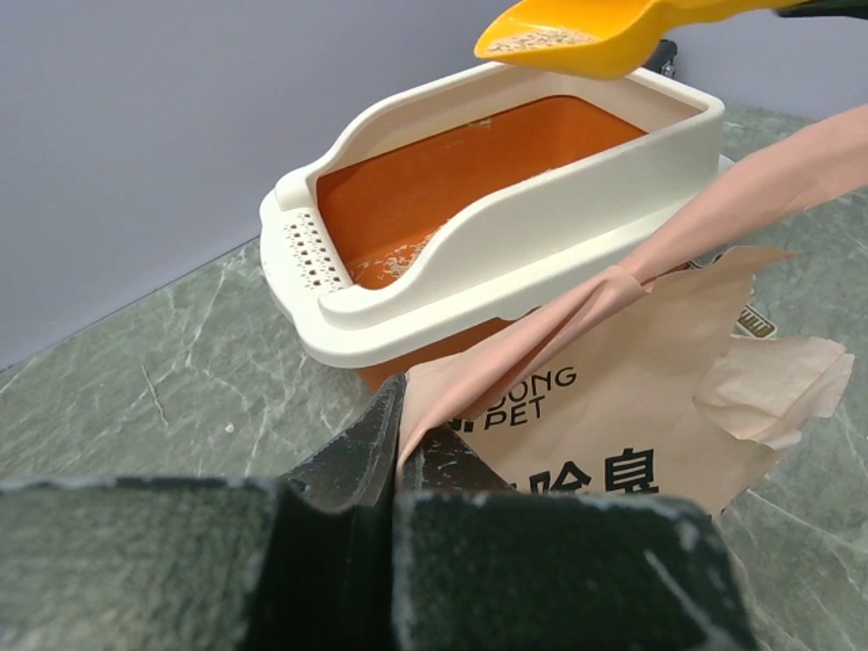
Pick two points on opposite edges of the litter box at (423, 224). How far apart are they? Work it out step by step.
True size: about 36.9 cm
Opposite edges: (281, 307), (671, 80)
Apparent size = sqrt((671 - 281)^2 + (307 - 80)^2) = 451 px
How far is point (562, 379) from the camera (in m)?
0.153
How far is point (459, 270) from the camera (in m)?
0.373
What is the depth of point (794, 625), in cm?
29.9
